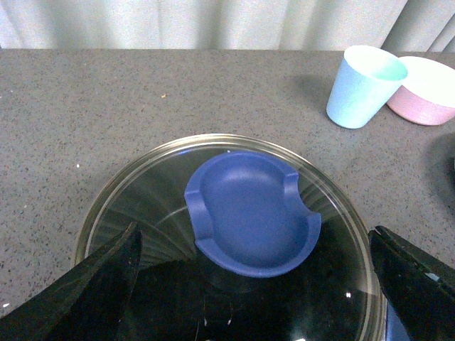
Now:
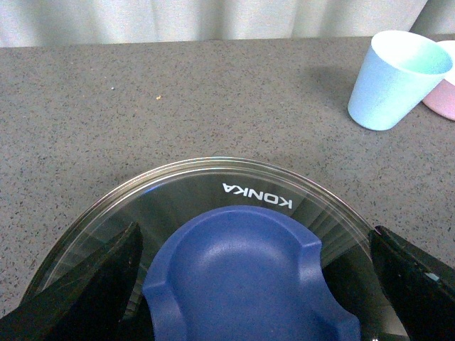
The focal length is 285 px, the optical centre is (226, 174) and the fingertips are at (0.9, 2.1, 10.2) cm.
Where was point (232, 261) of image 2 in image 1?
[239, 185]
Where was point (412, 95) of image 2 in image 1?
[378, 98]
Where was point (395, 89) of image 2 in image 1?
[364, 93]
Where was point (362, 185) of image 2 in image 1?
[337, 172]
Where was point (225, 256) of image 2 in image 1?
[233, 181]
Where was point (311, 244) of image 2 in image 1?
[292, 174]
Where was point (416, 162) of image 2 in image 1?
[382, 154]
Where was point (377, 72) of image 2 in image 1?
[349, 79]
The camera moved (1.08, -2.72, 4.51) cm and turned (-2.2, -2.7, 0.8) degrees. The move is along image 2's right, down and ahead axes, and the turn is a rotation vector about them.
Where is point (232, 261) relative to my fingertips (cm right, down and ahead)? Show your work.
Same point in image 1: (239, 185)
Lens distortion: small
Without the rotation = (239, 185) rotated by (2.2, 2.7, -0.8) degrees = (253, 174)
Parallax in y = 174 - 261 = -87 px
Pixels from centre = 174 - 174 = 0 px
Depth = (focal length * move down - pixels from centre * move ahead) / parallax = (285 * (-2.72) - 0 * 4.51) / (-87) = (-775.2 - 0) / (-87) = -775.2 / (-87) = 8.9 cm
Right of the camera = (x - centre x) * depth / focal length = (232 - 226) * 8.9 / 285 = 0.2 cm
Down from the camera = (y - centre y) * depth / focal length = (261 - 174) * 8.9 / 285 = 2.7 cm
From the fingertips = (right, down, depth) - fingertips = (0.2, 2.7, 8.9) - (0.9, 2.1, 10.2) = (-0.7, 0.6, -1.3) cm
Between the fingers? yes
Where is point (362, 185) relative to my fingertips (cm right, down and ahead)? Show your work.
Same point in image 1: (337, 172)
Lens distortion: small
Without the rotation = (337, 172) rotated by (2.2, 2.7, -0.8) degrees = (353, 159)
Parallax in y = 159 - 185 = -26 px
Pixels from centre = 159 - 174 = -15 px
Depth = (focal length * move down - pixels from centre * move ahead) / parallax = (285 * (-2.72) - (-15) * 4.51) / (-26) = (-775.2 - (-67.65)) / (-26) = -707.55 / (-26) = 27.2 cm
Right of the camera = (x - centre x) * depth / focal length = (362 - 226) * 27.2 / 285 = 13.0 cm
Down from the camera = (y - centre y) * depth / focal length = (185 - 174) * 27.2 / 285 = 1.0 cm
From the fingertips = (right, down, depth) - fingertips = (13.0, 1.0, 27.2) - (0.9, 2.1, 10.2) = (12.1, -1.1, 17.0) cm
Between the fingers? no
